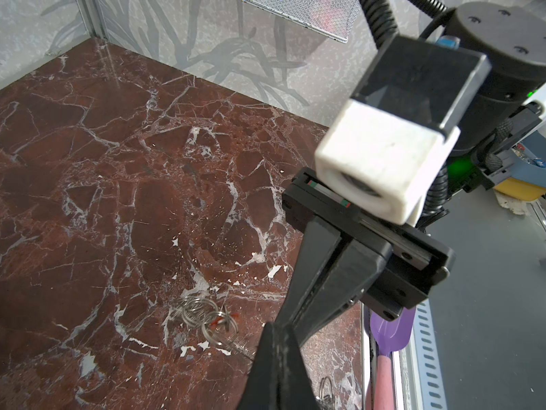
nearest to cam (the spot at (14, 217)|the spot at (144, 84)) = the spot at (14, 217)
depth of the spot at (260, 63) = 0.594 m
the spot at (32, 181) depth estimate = 0.355 m
